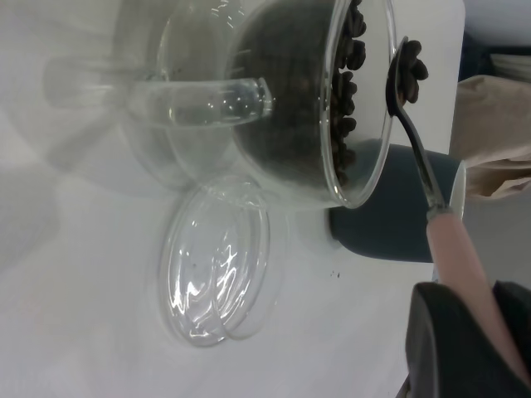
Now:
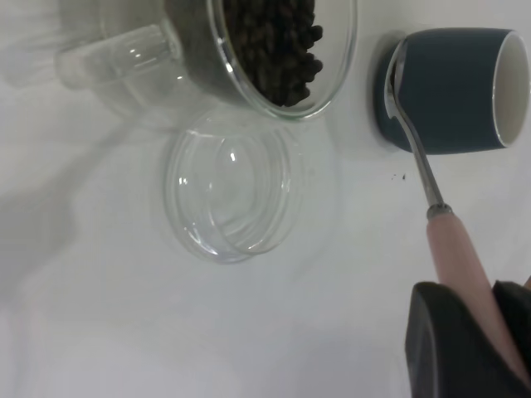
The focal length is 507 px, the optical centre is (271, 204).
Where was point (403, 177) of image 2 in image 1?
[339, 276]
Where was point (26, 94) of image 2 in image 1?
[60, 116]
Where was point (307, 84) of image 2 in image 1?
[350, 170]
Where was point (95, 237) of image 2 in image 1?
[84, 300]
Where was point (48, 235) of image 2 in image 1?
[37, 290]
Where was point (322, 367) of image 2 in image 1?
out of view
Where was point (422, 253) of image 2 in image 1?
[340, 354]
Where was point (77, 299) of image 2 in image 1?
[46, 378]
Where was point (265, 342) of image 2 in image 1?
out of view
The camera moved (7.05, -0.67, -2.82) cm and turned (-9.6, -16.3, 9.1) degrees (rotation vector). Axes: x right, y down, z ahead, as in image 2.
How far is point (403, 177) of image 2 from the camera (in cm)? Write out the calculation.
Same point in image 1: (339, 276)
Lens distortion: small
Without the rotation = (339, 276) rotated by (9.6, 16.3, -9.1) degrees = (499, 168)
Disparity in x = 499 − 403 = 96 px
Pixels from centre = 499 − 271 = 228 px
Depth = (focal length × move right − pixels from centre × move ahead) ÷ disparity = (507 × 7.05 − 228 × (-2.82)) ÷ 96 = (3574.35 − (-642.96)) ÷ 96 = 4217.31 ÷ 96 = 43.9 cm
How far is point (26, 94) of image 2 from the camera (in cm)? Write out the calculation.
Same point in image 1: (60, 116)
Lens distortion: small
Without the rotation = (60, 116) rotated by (9.6, 16.3, -9.1) degrees = (193, 58)
Disparity in x = 193 − 26 = 167 px
Pixels from centre = 193 − 271 = -78 px
Depth = (focal length × move right − pixels from centre × move ahead) ÷ disparity = (507 × 7.05 − (-78) × (-2.82)) ÷ 167 = (3574.35 − 219.96) ÷ 167 = 3354.39 ÷ 167 = 20.1 cm
